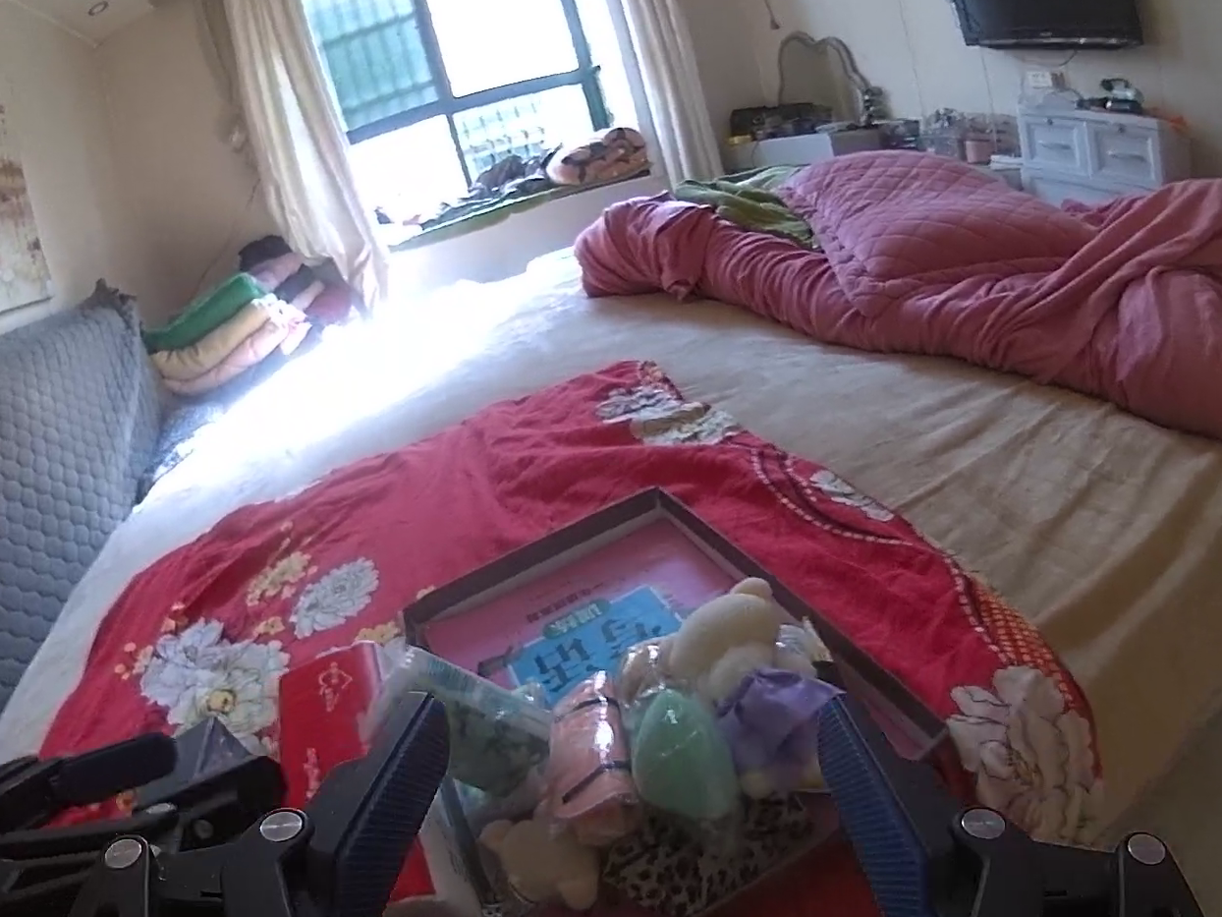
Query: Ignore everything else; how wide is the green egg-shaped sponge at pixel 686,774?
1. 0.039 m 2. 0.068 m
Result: 1
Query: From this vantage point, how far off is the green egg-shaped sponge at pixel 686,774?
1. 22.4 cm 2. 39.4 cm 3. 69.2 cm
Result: 1
